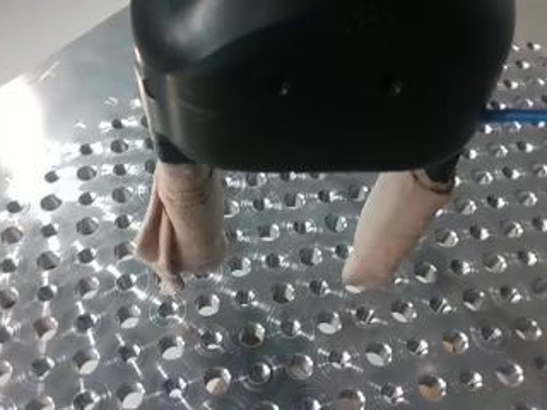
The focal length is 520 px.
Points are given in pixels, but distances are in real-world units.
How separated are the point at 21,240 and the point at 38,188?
0.085 ft

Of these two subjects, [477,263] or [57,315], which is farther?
[477,263]

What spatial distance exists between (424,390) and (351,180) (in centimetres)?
9.3

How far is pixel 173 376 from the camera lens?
0.173 meters

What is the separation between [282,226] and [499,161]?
0.107 m

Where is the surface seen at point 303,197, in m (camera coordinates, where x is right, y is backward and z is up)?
(0.013, -0.223, 0.003)

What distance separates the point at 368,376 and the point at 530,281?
78 mm

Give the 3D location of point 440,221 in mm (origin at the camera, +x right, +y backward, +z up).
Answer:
(70, -219, -7)

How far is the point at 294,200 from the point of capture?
0.727 feet

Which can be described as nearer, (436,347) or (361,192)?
(436,347)

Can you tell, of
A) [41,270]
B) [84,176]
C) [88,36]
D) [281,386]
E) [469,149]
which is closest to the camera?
[281,386]

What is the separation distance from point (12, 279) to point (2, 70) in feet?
0.413

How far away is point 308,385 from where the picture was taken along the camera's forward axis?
174 mm

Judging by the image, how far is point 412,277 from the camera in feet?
0.660

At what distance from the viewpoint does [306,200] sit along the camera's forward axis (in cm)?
22.2

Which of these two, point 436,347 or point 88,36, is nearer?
point 436,347

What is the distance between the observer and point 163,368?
0.175 m

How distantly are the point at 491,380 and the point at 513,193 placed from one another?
88 millimetres

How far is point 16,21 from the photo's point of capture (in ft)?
0.952

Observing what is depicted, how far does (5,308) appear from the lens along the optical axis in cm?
18.5

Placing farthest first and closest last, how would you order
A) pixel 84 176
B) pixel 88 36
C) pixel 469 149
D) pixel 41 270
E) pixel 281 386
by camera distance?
1. pixel 88 36
2. pixel 469 149
3. pixel 84 176
4. pixel 41 270
5. pixel 281 386

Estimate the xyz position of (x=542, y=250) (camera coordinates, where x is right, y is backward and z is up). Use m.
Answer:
(0.109, -0.212, -0.018)

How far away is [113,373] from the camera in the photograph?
6.81 inches
